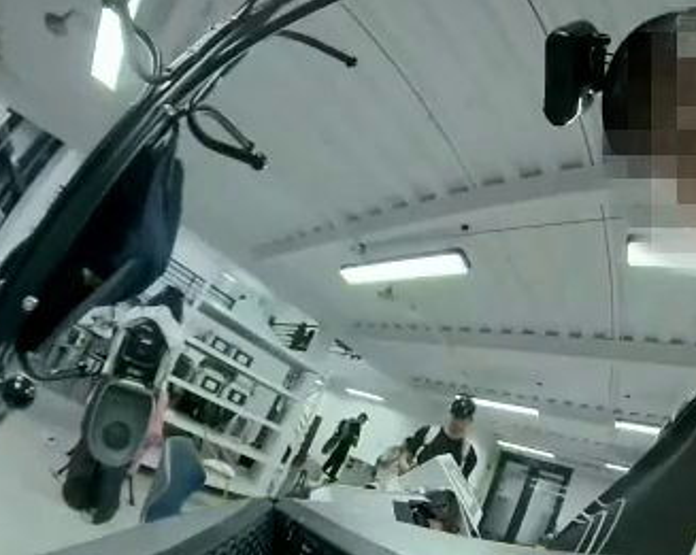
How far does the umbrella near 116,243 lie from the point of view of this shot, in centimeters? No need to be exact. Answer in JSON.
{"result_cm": 26}
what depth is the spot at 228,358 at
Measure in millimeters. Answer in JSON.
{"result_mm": 3061}
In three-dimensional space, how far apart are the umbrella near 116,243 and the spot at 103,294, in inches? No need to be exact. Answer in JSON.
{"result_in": 2}
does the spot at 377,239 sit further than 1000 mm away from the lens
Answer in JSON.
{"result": true}
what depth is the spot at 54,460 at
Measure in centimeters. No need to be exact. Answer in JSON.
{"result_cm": 145}
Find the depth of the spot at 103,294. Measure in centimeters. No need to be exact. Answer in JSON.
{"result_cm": 24}
